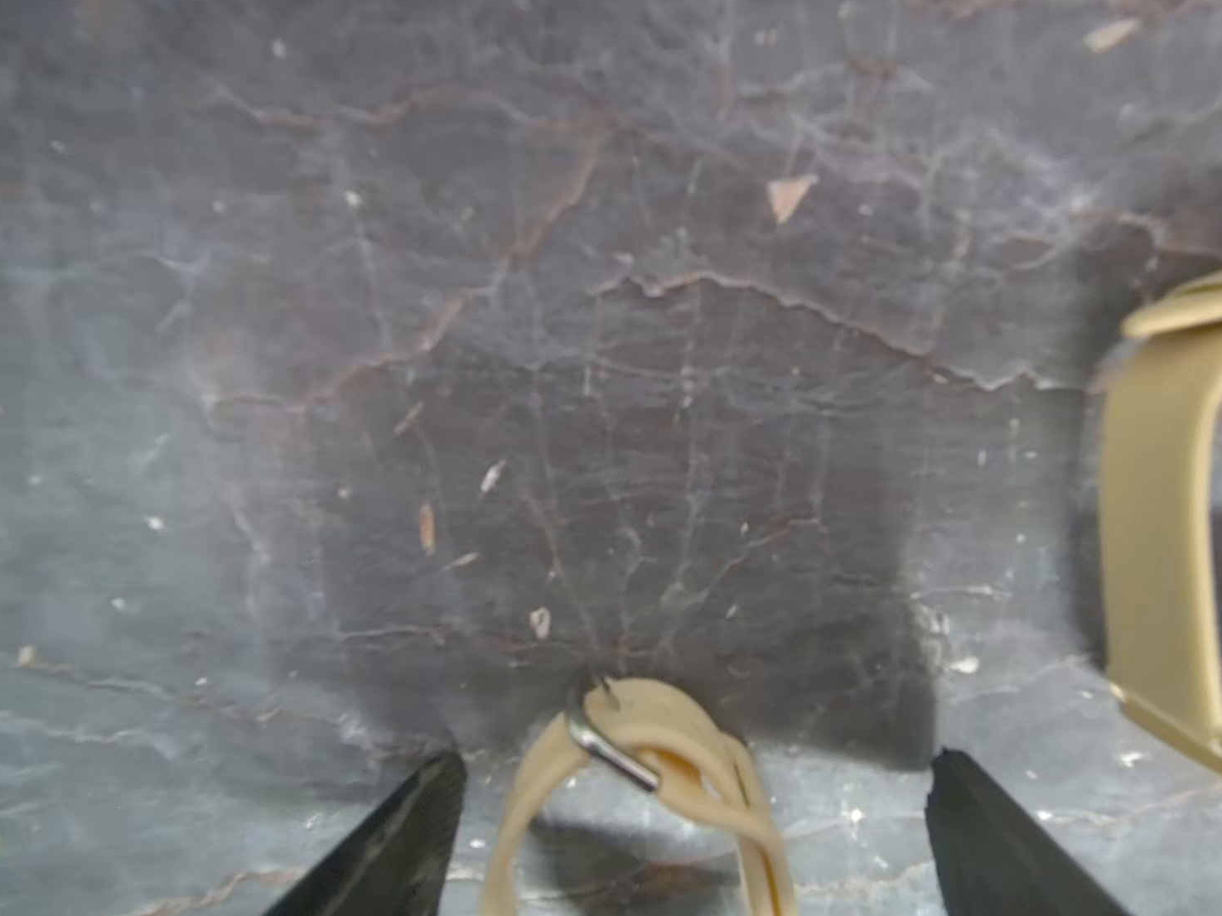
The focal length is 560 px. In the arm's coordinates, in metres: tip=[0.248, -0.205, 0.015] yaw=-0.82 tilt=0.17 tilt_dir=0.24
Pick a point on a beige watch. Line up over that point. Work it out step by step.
Beige watch: pixel (514, 821)
Going straight down, the gripper lands at: (690, 769)
Error right in the picture ≈ -0.028 m
Error up in the picture ≈ 0.007 m (as if seen from straight overhead; perspective puts the point's pixel below the landing spot)
Picture right, in the arm's axes = (cos(yaw), sin(yaw)) = (cos(-0.82), sin(-0.82)) = (0.682, -0.731)
Picture up, in the arm's axes = (-sin(yaw), cos(yaw)) = (0.731, 0.682)
Move = error right × picture right + error up × picture up = -0.028 × (0.682, -0.731) + 0.007 × (0.731, 0.682) = (-0.014, 0.025) m
Goal = tip + move = (0.248, -0.205) + (-0.014, 0.025) = (0.234, -0.180) m
Length of the move = √((-0.014)² + 0.025²) = 0.029 m
Already lined up (within 0.02 m)? 0.029 ≥ 0.02, so no
